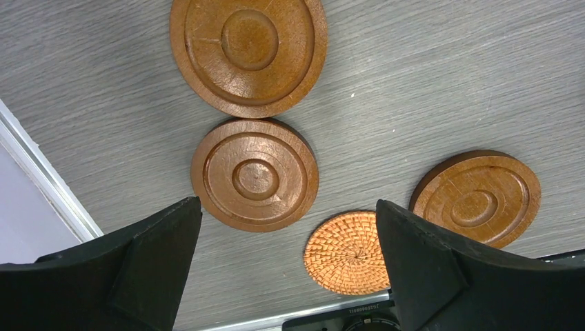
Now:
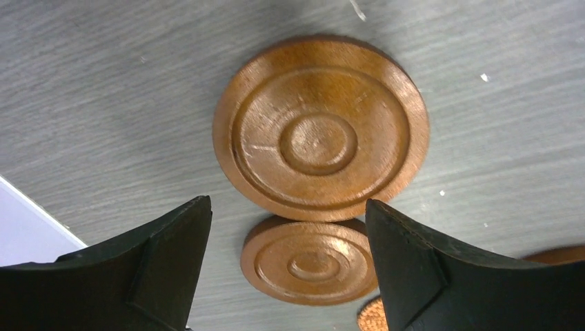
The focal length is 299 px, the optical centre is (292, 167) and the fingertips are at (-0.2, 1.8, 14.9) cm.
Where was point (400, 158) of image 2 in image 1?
[309, 52]
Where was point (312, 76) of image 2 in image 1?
out of view
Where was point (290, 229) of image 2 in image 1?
[234, 128]
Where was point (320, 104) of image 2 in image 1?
[248, 2]
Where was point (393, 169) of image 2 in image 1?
[306, 65]
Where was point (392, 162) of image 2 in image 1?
[305, 57]
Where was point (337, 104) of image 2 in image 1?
[260, 2]
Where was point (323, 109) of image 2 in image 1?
[250, 6]
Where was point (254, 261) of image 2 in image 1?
[203, 171]
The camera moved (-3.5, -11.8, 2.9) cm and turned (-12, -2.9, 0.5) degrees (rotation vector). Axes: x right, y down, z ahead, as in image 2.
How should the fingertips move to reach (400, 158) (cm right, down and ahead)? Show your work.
In image 1: (309, 52)
Lens distortion: small
Corrected for the turn = (309, 52) rotated by (12, 2.9, -0.5) degrees = (326, -28)
Shift in y = -28 - 158 = -186 px
Pixels from centre = -28 - 167 = -195 px
Depth = (focal length * move down - pixels from centre * move ahead) / shift = (299 * (-11.8) - (-195) * 2.9) / (-186) = (-3528.2 - (-565.5)) / (-186) = -2962.7 / (-186) = 15.9 cm
Right of the camera = (x - centre x) * depth / focal length = (400 - 292) * 15.9 / 299 = 5.7 cm
Down from the camera = (y - centre y) * depth / focal length = (158 - 167) * 15.9 / 299 = -0.5 cm
Offset = (right, down, depth) - fingertips = (5.7, -0.5, 15.9) - (-0.2, 1.8, 14.9) = (5.9, -2.3, 1.0) cm
Would the fingertips close on that exact spot? no
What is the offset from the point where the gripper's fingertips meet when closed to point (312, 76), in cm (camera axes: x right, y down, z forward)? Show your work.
In image 1: out of view, so can't triangulate
Depth by eye ≈ 13.4 cm
Right of the camera = (x - centre x) * depth / focal length = (312 - 292) * 13.4 / 299 = 0.9 cm
Down from the camera = (y - centre y) * depth / focal length = (76 - 167) * 13.4 / 299 = -4.1 cm
Offset = (right, down, depth) - fingertips = (0.9, -4.1, 13.4) - (-0.2, 1.8, 14.9) = (1.1, -5.9, -1.5) cm
Would the fingertips close on that exact spot? no
